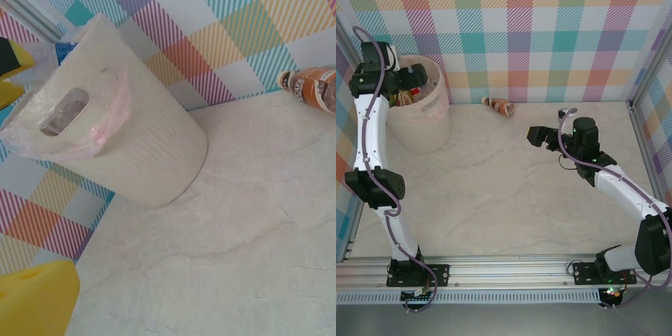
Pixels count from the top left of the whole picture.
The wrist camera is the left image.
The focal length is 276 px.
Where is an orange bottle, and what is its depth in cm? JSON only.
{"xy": [317, 87], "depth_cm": 38.7}
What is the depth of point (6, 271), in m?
0.624
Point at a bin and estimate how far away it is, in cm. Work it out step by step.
Position in the image: (122, 140)
Edges: (50, 77), (182, 192)
Apparent span = √((182 - 50)² + (192 - 77)²) = 175 px
Physical span ≈ 29.2 cm
Depth = focal length × physical span / apparent span = 276 × 29.2 / 175 = 46.1 cm
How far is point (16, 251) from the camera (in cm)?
63.8
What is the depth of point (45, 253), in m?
0.681
